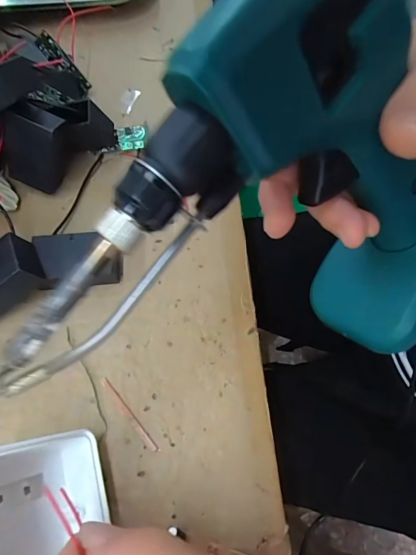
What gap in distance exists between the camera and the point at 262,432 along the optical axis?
0.614ft

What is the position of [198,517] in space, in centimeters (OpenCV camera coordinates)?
(-0.4, 11.6, 17.0)

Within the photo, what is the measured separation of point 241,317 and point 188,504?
0.329 feet

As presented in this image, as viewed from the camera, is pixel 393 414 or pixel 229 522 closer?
pixel 229 522

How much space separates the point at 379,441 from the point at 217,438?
0.213 m

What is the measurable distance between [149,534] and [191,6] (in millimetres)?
389

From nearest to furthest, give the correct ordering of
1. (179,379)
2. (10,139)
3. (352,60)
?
(352,60) < (179,379) < (10,139)

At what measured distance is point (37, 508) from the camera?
0.161 m

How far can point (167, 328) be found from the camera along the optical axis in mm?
209

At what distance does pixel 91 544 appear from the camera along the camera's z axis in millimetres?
128

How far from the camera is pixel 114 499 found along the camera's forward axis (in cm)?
17.6

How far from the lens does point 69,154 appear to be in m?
0.248

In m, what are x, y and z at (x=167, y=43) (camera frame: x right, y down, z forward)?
(-0.035, -0.201, 0.308)

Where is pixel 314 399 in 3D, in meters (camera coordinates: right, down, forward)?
(0.111, 0.127, 0.368)

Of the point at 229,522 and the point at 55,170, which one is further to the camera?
the point at 55,170

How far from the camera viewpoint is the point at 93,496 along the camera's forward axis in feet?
0.544

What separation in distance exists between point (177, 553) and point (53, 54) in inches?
12.29

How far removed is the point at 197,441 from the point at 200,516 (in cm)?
3.3

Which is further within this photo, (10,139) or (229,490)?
(10,139)

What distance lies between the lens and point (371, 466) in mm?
330

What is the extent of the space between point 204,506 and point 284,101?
17.9 centimetres

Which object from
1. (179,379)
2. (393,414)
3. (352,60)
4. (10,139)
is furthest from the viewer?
(393,414)

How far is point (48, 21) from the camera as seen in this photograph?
305mm
